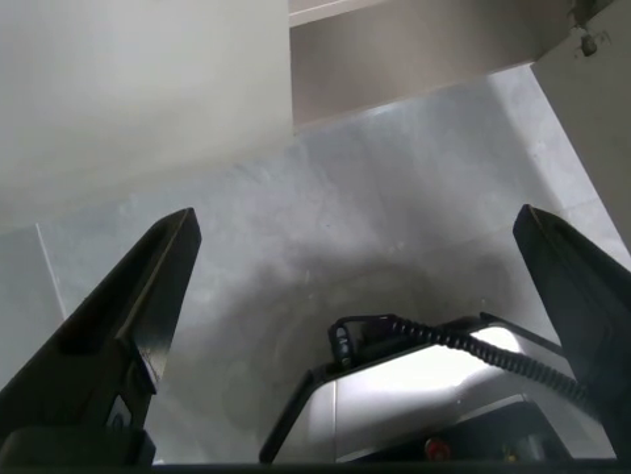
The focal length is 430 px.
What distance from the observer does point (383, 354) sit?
488 mm

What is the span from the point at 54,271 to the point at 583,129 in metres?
0.82

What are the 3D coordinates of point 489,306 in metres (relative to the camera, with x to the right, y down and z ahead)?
(0.309, 0.122, 0.746)

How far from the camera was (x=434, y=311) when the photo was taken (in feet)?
2.42

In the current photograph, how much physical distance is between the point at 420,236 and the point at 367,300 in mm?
142

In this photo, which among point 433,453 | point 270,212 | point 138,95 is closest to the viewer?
point 138,95

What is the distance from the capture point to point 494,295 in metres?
0.75

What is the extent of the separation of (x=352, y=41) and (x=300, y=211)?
10.53 inches

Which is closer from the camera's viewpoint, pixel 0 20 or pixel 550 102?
pixel 0 20

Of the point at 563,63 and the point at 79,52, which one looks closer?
the point at 79,52

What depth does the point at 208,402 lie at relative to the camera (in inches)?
28.26

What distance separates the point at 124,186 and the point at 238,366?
337mm

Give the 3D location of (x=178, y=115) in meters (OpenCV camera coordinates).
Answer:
(-0.124, -0.110, 0.394)

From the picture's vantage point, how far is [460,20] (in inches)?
24.38

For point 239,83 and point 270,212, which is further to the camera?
point 270,212

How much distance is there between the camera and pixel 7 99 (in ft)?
0.92

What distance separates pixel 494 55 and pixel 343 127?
0.25 metres

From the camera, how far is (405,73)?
0.63 meters

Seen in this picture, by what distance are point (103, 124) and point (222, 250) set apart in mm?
358

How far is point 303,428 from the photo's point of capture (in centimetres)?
47.5

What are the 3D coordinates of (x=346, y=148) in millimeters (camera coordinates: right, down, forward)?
(52, -147, 714)

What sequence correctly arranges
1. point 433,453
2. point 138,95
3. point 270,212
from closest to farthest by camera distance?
1. point 138,95
2. point 433,453
3. point 270,212

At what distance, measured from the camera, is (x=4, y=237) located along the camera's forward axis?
61.1 centimetres
